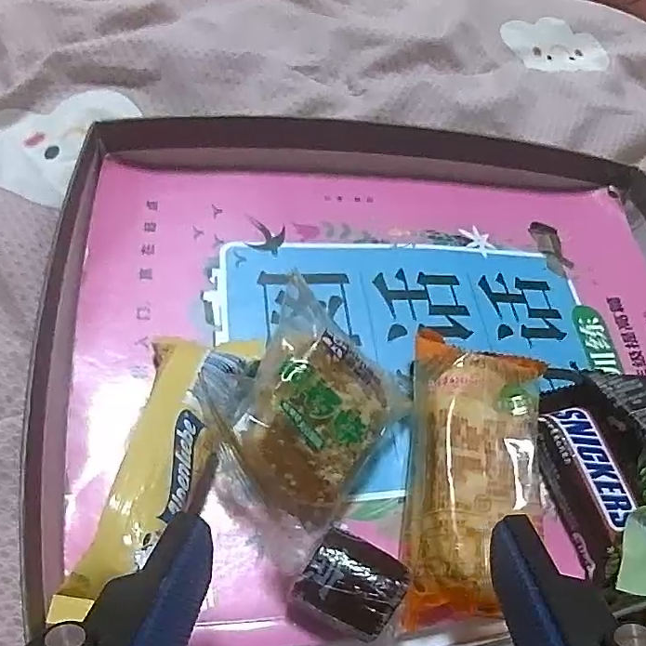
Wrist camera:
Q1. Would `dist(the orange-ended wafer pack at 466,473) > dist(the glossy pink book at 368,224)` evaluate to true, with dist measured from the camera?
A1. no

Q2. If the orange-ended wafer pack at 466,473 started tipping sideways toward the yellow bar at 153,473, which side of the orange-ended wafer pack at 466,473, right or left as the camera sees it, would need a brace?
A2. left

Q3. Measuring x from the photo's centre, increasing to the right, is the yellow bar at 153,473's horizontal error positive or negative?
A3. negative

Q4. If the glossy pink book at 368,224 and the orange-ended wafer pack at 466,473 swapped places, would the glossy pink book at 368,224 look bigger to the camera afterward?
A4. yes

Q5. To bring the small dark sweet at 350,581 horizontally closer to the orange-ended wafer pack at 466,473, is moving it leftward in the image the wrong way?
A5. yes

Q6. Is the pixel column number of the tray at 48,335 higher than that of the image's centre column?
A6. no

